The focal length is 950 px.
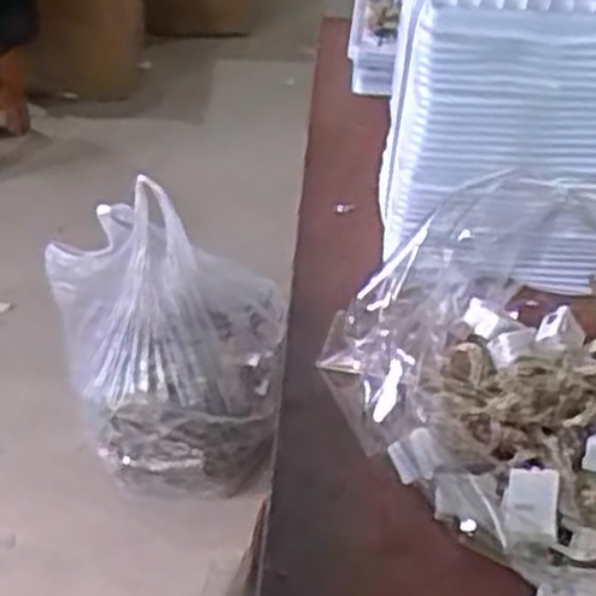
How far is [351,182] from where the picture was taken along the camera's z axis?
0.645 m

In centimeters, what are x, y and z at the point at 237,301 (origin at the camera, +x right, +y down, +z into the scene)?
(-8.5, 0.4, 134.0)

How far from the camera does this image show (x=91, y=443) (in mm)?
1338

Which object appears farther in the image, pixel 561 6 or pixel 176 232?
pixel 176 232

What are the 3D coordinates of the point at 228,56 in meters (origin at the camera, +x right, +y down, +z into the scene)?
(-0.172, -0.600, 2.393)

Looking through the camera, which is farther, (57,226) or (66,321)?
(57,226)

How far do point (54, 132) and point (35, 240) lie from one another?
0.331 m

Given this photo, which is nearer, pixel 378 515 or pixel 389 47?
pixel 378 515

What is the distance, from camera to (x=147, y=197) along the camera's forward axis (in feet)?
4.189

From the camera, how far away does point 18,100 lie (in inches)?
80.64

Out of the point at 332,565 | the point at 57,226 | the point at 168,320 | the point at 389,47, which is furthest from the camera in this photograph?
the point at 57,226

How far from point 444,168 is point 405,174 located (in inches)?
0.81

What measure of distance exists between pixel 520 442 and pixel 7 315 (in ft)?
4.293

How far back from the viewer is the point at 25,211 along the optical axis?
6.267 ft

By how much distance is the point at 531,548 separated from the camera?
0.374 metres

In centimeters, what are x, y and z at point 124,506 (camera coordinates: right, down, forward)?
(-23.5, 28.2, 128.7)

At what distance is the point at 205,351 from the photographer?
128.9cm

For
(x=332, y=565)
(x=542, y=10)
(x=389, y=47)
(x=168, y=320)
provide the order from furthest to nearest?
(x=168, y=320)
(x=389, y=47)
(x=542, y=10)
(x=332, y=565)

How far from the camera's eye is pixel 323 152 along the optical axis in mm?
679

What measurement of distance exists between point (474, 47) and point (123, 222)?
2.950ft

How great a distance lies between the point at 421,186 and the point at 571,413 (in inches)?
6.39

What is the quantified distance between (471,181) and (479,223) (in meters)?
0.028

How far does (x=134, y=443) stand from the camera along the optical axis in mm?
1283
